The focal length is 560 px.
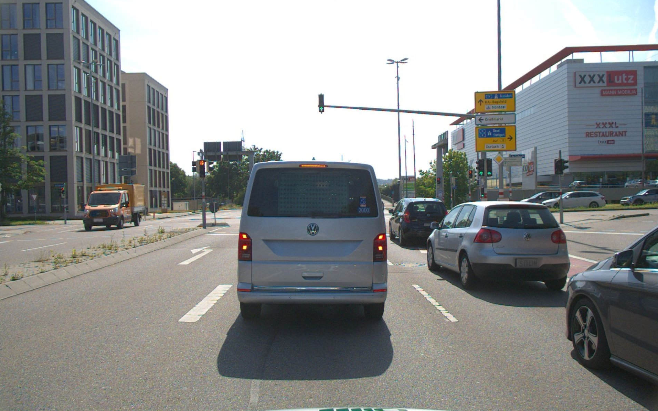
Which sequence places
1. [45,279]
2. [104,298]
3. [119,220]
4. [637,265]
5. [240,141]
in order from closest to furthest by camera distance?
[637,265], [104,298], [45,279], [119,220], [240,141]

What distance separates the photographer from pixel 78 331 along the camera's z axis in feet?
21.3

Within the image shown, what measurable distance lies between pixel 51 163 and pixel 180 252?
59607mm

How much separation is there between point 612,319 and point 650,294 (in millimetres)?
611

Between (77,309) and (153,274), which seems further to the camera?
(153,274)

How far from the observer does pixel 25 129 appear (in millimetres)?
67216

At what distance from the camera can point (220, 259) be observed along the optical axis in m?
14.1

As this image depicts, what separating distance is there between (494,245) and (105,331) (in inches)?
233

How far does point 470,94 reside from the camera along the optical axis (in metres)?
27.3

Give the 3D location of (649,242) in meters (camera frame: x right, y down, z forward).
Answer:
(2.64, 0.29, 4.56)

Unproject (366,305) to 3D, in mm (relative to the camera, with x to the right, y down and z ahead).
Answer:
(512, 1311, 7611)

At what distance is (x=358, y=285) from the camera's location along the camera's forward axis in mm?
6429

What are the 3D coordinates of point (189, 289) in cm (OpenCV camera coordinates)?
(-235, 135, 939)

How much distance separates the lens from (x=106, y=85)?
257 feet

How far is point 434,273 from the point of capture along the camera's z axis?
1137 cm

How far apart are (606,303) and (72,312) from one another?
6.58 metres

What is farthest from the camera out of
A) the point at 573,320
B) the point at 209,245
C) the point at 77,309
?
the point at 209,245

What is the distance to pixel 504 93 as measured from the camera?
2704cm

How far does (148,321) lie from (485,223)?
551 cm

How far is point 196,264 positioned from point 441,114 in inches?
696

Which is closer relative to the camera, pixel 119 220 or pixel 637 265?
pixel 637 265

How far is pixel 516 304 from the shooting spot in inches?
318

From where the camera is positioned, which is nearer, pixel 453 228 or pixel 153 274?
pixel 453 228
